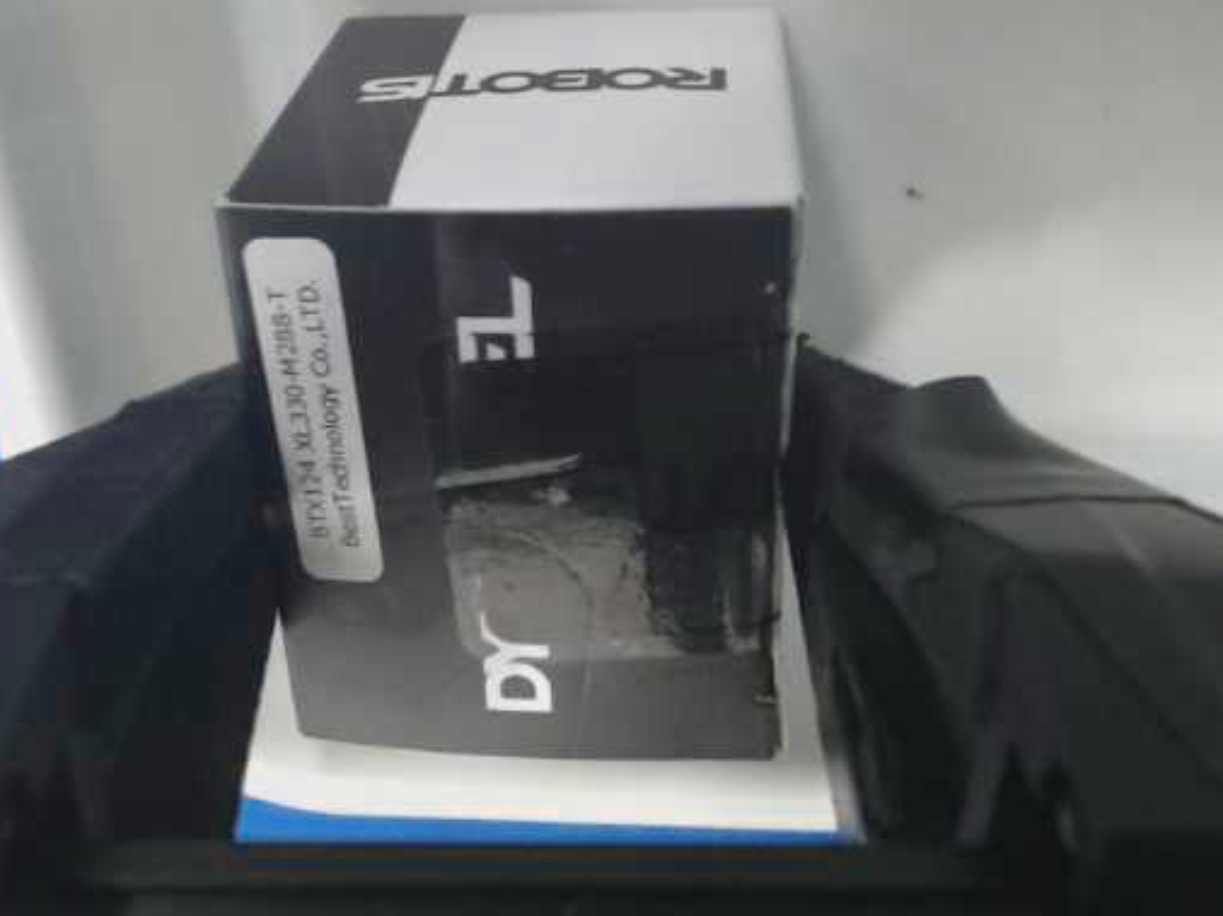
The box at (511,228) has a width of 47 millimeters.
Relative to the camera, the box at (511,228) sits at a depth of 129 millimeters.
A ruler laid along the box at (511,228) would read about 77 millimeters.
